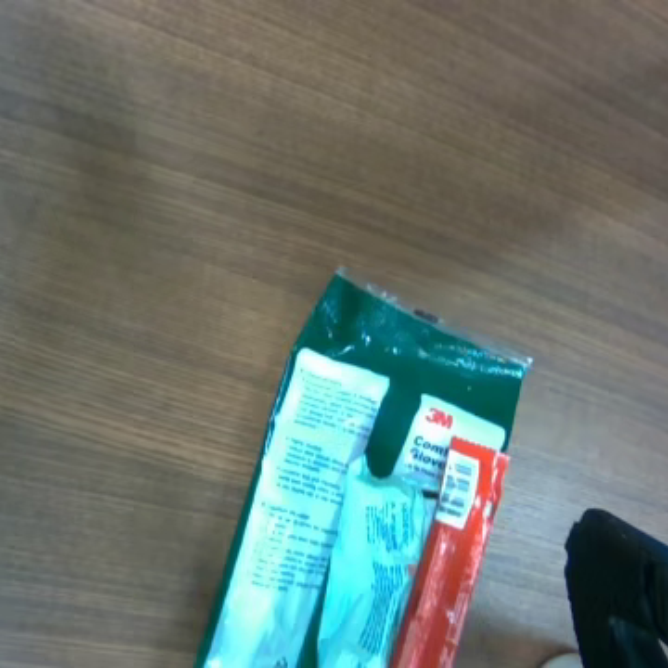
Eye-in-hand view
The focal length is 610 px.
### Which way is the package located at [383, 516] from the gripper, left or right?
right

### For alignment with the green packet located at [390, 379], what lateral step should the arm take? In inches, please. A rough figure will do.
right by 3 in

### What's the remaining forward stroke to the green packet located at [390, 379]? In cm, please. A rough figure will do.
20 cm

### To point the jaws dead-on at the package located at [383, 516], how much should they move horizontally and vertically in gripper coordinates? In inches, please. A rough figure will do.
right by 2 in, down by 5 in

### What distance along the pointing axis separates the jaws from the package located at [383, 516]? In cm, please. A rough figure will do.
14 cm

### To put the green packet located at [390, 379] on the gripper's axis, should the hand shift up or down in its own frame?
down

